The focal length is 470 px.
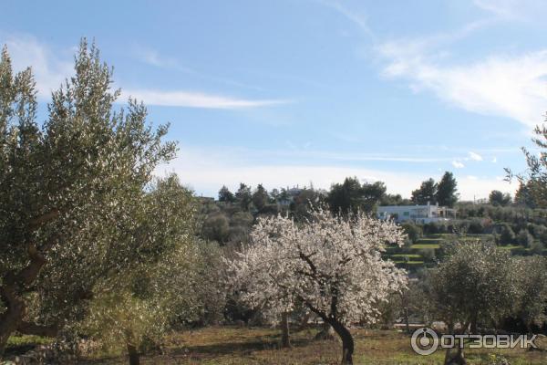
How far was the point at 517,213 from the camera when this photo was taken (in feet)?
226

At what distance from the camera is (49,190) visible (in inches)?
290

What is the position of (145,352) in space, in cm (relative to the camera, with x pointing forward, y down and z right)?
(2105, 767, -578)

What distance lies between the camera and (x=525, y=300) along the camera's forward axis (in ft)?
89.5

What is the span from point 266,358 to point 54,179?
16191 mm

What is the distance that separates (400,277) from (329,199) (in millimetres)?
35324

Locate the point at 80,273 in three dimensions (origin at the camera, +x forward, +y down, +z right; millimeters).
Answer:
(7902, 1536, -3265)

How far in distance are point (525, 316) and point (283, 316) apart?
1482 cm

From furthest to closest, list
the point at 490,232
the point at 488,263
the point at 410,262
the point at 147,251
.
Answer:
the point at 490,232 > the point at 410,262 > the point at 488,263 > the point at 147,251

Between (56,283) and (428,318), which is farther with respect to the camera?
(428,318)

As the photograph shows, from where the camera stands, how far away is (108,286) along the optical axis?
27.2 feet

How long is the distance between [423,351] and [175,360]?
451 inches

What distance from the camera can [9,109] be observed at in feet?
25.2

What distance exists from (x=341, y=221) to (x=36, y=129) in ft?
43.3

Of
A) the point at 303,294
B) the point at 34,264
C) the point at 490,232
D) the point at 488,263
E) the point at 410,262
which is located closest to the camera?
the point at 34,264

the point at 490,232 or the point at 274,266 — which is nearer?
the point at 274,266

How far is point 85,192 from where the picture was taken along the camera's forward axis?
7406 millimetres

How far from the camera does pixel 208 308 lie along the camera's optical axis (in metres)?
35.8

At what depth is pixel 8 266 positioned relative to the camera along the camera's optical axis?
7.62 m

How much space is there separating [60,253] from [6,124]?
2267mm

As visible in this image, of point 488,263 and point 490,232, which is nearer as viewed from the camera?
point 488,263

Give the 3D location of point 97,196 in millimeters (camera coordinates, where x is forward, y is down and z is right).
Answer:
(7570, 229, -2862)

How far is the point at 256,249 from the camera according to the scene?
76.2ft
